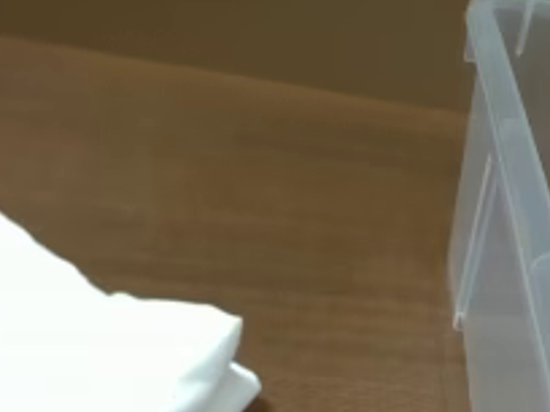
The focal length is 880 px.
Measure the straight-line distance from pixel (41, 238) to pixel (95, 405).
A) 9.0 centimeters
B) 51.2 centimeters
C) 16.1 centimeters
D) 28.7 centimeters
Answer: C
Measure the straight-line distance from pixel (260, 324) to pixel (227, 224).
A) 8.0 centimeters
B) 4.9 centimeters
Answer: A
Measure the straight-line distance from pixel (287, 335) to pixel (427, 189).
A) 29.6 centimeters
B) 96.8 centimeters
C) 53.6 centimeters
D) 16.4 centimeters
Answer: D
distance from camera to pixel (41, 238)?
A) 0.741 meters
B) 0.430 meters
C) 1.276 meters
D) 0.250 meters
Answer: B
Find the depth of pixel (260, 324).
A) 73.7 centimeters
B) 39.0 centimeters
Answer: B
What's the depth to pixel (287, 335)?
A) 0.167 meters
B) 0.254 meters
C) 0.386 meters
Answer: C
